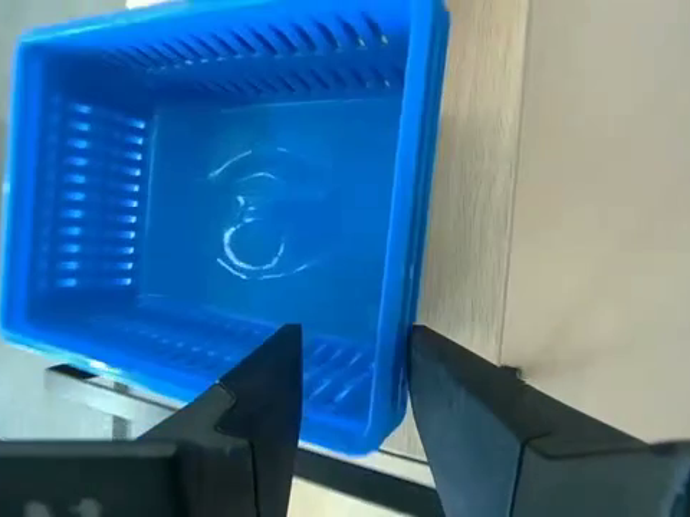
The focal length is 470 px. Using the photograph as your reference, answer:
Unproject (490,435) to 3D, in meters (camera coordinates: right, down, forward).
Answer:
(0.020, 0.025, 0.067)

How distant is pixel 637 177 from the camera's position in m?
0.280

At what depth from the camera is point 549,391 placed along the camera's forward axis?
0.985 feet

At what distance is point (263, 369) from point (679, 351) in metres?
0.281

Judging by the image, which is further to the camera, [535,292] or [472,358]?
[535,292]

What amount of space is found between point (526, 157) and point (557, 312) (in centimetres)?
10.0

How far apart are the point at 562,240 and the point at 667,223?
2.11 inches

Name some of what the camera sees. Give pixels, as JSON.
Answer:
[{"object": "blue basket", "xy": [239, 216]}]

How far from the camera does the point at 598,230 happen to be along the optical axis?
28.8cm

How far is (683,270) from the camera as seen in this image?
0.889 feet

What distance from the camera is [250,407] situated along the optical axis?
2.56 inches

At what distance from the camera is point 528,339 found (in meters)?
0.305

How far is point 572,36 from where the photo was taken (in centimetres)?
29.3

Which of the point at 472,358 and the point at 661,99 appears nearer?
the point at 472,358

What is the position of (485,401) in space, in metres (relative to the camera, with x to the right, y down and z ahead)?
(0.020, 0.021, 0.069)

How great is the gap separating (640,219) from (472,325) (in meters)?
0.149

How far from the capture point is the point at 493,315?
0.199 meters
